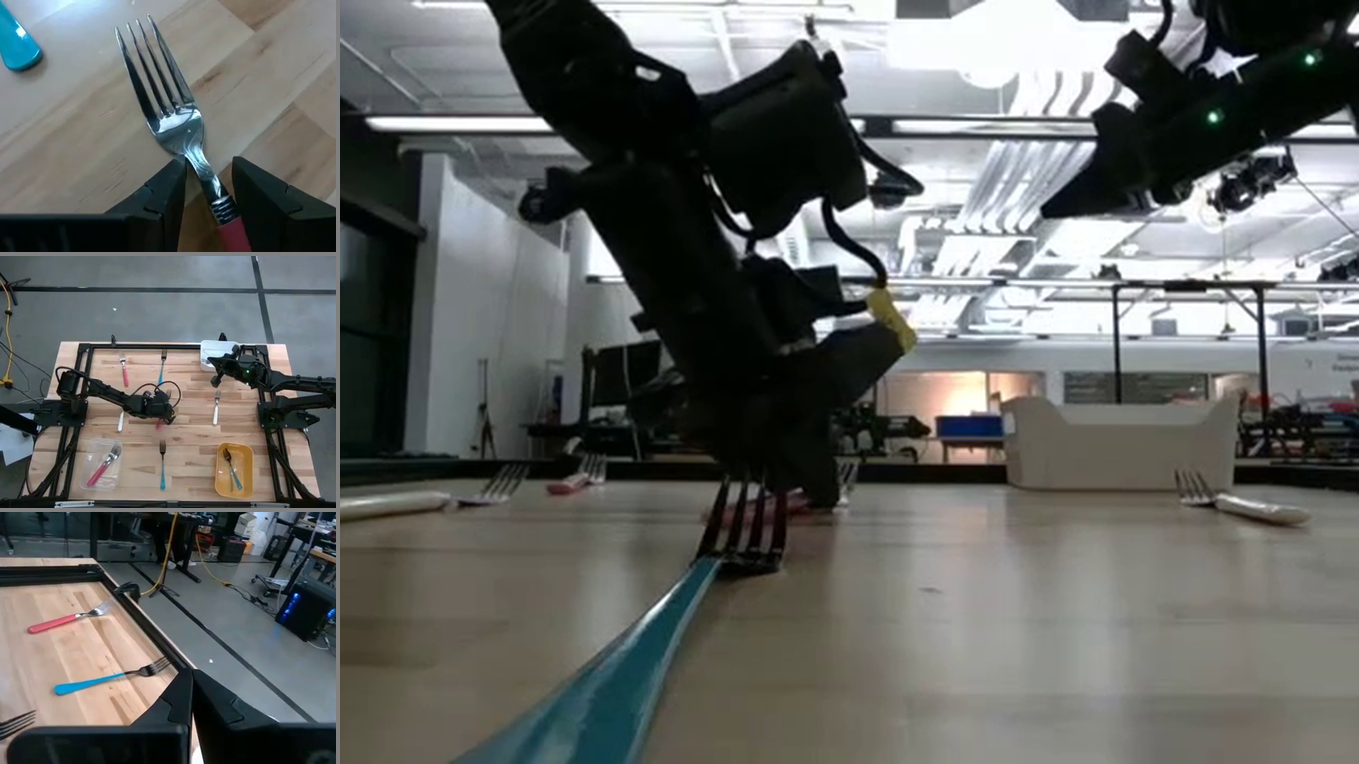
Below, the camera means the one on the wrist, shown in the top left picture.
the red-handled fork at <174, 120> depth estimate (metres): 0.109
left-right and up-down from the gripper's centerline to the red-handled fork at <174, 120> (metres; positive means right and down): -0.018, -0.022
